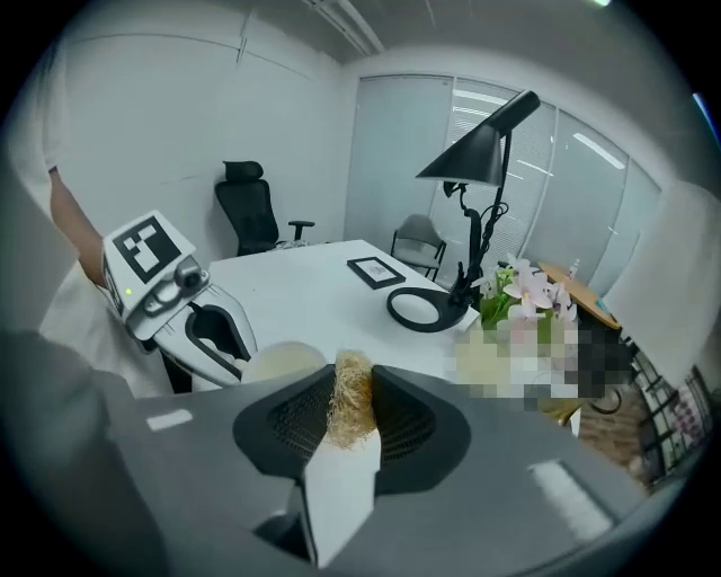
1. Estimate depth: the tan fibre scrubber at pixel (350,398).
Depth: 9.7 centimetres.
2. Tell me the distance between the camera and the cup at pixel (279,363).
Close to 14.4 centimetres.
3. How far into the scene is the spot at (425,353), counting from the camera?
Close to 28.0 centimetres.
